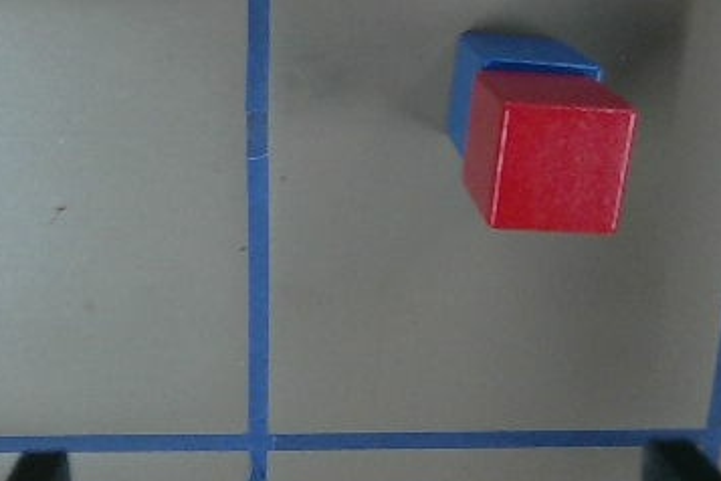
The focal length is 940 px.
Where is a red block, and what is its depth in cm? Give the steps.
Pixel: (552, 136)
Edge pixels: (470, 146), (629, 158)
Size in pixels = √((629 - 470)² + (158 - 146)²) = 159 px
Actual size ≈ 5.9 cm
Distance from the camera = focal length × actual size / size in pixels = 940 × 5.9 / 159 = 34.9 cm
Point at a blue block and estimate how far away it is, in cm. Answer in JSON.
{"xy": [485, 51], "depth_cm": 39.6}
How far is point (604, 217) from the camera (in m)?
0.351
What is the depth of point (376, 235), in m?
0.455
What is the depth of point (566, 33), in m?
0.428
